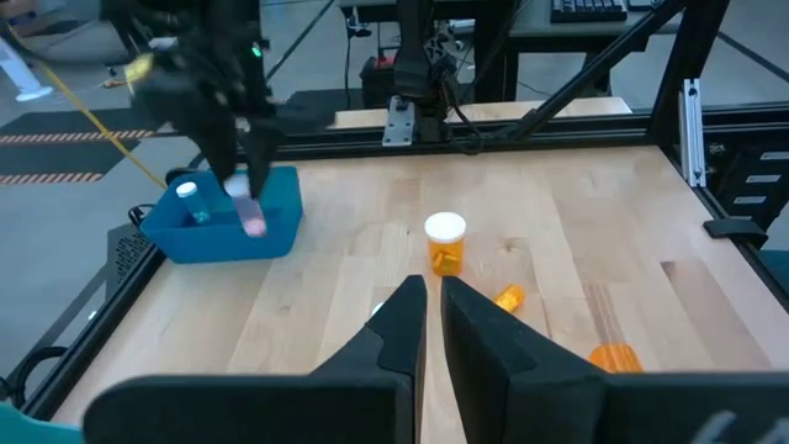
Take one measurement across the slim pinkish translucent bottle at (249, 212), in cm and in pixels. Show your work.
Physical span ≈ 6.9 cm
Endpoints: (233, 176), (260, 236)
Apparent span = sqrt((260 - 233)^2 + (236 - 176)^2) = 66 px
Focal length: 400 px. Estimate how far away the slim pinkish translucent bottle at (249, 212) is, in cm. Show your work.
Depth = focal length * physical span / apparent span = 400 * 6.9 / 66 = 41.8 cm
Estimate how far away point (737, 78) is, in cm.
250.3
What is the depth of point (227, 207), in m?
0.603
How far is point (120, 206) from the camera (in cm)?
213.4
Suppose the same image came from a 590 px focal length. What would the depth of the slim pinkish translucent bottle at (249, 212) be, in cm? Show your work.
Depth = focal length * physical span / apparent span = 590 * 6.9 / 66 = 61.7 cm
